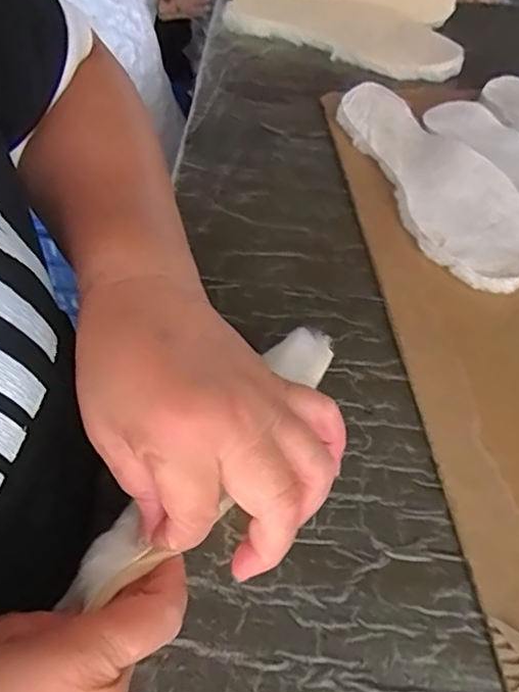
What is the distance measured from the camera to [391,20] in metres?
0.72

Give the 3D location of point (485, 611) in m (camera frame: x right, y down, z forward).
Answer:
(0.124, 0.146, 0.317)

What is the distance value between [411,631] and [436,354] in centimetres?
19.5

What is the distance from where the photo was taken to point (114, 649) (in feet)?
0.69

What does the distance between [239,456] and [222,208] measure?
34.2 centimetres

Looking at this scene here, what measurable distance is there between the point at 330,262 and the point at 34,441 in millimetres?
305

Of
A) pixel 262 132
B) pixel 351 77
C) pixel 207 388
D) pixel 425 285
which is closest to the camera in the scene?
pixel 207 388

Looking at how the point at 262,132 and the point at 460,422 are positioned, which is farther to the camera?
the point at 262,132

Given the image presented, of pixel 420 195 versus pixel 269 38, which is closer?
pixel 420 195

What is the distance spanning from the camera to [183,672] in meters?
0.30

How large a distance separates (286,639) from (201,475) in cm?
13.9

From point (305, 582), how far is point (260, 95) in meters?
0.52

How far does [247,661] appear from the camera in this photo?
0.30 metres

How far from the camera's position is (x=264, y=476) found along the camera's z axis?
0.23 metres

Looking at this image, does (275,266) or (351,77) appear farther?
(351,77)

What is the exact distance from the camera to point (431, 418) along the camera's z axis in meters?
0.40

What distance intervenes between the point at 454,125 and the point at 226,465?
47.2 cm

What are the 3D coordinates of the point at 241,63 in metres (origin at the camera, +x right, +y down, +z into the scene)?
(-0.020, -0.324, 0.692)

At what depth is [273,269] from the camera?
0.49 m

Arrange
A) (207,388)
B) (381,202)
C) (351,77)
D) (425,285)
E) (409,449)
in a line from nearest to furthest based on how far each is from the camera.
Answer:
(207,388), (409,449), (425,285), (381,202), (351,77)

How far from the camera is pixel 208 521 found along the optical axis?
239 millimetres

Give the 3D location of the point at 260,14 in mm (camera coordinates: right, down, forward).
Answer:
(1, -401, 733)

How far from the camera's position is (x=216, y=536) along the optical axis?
13.53 inches
